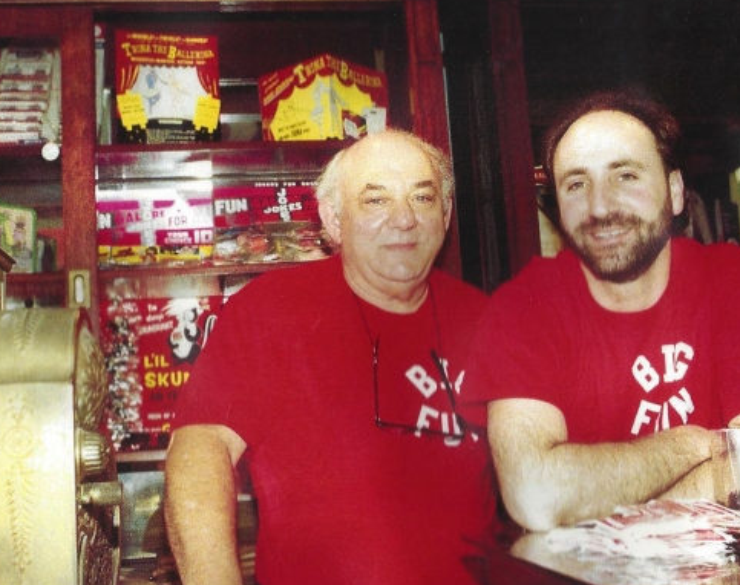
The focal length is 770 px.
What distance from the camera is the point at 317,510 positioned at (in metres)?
1.42

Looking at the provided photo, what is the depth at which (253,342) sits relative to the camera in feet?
5.00

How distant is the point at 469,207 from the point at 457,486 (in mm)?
898

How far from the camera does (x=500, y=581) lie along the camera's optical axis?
1.08 meters

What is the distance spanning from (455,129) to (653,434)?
1.08 metres

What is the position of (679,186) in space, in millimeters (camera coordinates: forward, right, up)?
(1946, 759, 265)

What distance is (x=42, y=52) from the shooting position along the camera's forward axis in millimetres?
2073

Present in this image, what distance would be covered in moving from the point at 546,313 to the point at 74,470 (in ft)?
3.37

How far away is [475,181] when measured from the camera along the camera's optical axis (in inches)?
82.6

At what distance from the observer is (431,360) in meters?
1.56

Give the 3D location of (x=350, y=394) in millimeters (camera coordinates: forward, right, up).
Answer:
(1482, -40, -192)

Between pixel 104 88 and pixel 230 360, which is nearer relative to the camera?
pixel 230 360

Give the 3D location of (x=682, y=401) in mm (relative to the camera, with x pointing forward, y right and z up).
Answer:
(1475, 572, -199)

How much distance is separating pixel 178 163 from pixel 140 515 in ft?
3.12

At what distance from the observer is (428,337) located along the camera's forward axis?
1.59 m

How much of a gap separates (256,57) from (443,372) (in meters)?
1.25

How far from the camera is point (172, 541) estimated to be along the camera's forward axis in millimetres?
1338

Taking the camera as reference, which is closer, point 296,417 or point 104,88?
point 296,417

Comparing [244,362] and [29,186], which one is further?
[29,186]

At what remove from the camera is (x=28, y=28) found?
1.92 meters

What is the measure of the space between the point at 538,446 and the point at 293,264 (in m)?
0.97
